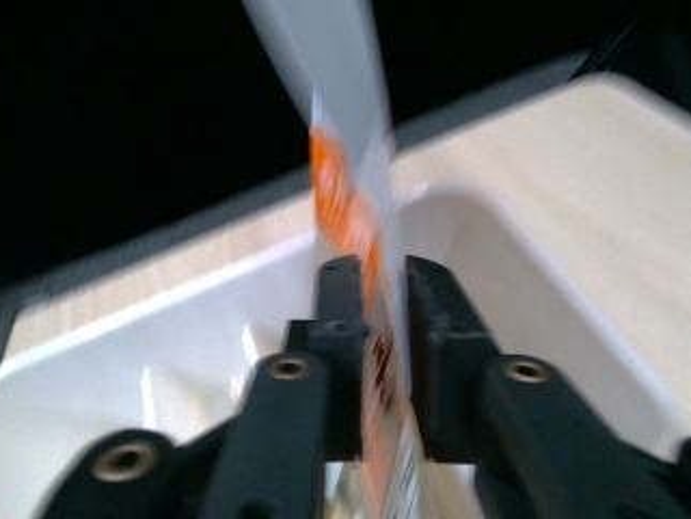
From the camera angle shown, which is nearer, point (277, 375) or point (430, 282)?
point (277, 375)

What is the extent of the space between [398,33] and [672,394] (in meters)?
0.949

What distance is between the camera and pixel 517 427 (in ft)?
0.194

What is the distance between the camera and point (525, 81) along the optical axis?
3.993 ft

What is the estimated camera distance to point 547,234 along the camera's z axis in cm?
29.7

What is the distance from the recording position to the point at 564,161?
0.332 meters

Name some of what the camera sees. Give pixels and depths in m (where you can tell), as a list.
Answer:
- orange-and-white packet (370, 232)
- white tray (147, 334): 0.203 m
- pale table (653, 184): 0.306 m

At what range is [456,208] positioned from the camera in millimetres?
214

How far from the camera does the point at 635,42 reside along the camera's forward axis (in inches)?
43.63

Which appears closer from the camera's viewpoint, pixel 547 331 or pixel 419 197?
pixel 547 331

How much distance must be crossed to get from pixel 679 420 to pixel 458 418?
0.671 feet

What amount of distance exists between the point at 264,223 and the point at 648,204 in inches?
10.06

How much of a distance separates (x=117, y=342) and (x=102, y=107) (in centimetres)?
78.2

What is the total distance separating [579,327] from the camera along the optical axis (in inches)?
6.55

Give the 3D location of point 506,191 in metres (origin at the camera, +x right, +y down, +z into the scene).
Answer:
(0.110, -0.047, 0.325)

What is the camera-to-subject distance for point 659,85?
1132 mm

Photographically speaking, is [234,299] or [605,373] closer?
[605,373]

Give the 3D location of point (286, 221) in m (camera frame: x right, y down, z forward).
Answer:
(-0.044, -0.028, 0.346)
